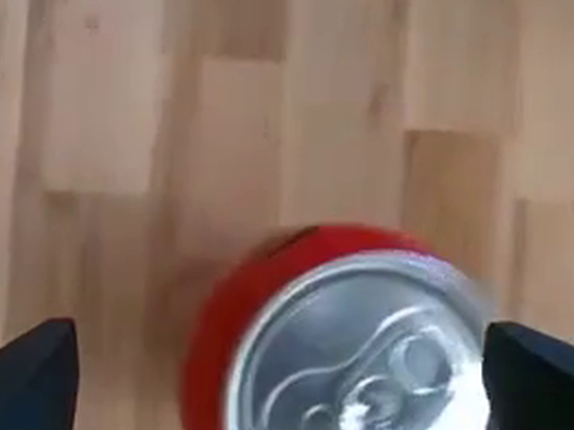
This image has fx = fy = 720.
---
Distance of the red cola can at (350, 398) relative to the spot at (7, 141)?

15.6 cm.

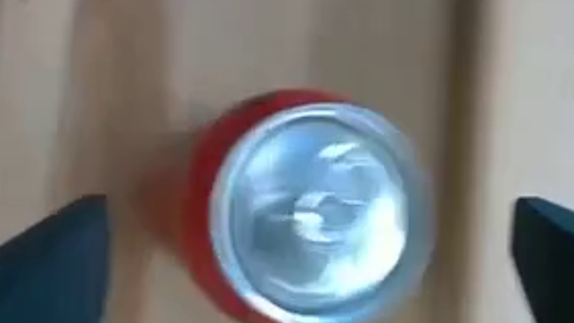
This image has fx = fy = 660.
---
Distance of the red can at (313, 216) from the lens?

16.3 cm.

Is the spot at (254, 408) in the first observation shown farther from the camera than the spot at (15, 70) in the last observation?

No.

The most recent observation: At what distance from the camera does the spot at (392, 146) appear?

17.1 cm.

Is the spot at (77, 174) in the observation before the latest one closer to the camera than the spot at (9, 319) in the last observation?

No.

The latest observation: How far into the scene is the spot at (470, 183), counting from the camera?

27.2 cm.

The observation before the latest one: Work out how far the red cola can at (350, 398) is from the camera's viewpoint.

12.3 cm.

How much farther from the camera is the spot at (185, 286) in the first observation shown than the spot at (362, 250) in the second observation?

7.0 cm.

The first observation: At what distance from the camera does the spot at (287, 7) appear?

25.1 cm.

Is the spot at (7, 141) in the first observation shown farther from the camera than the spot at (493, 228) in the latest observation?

No.

